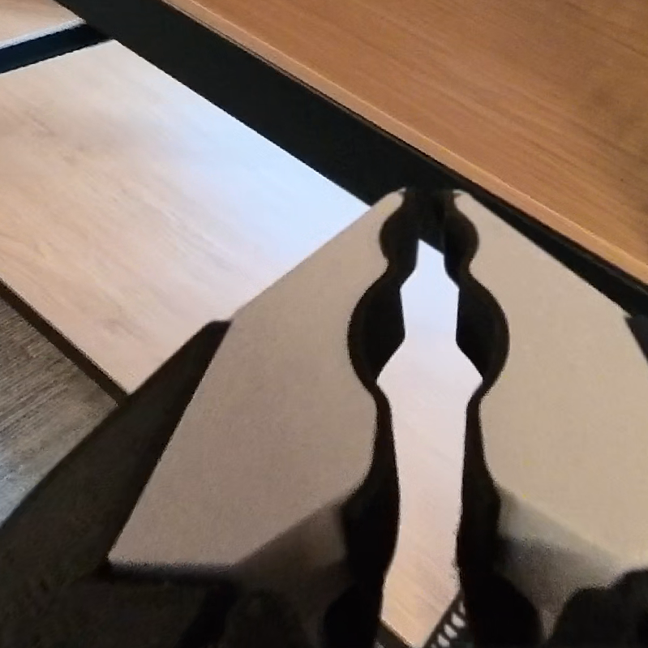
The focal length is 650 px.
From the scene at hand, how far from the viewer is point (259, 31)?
0.37m

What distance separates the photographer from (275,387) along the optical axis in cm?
8.8

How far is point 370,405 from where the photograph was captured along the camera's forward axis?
0.275 ft

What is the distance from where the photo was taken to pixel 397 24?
394mm

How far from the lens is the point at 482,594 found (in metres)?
0.45

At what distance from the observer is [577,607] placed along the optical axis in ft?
0.20

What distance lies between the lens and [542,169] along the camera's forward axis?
1.019ft

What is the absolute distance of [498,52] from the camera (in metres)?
0.39
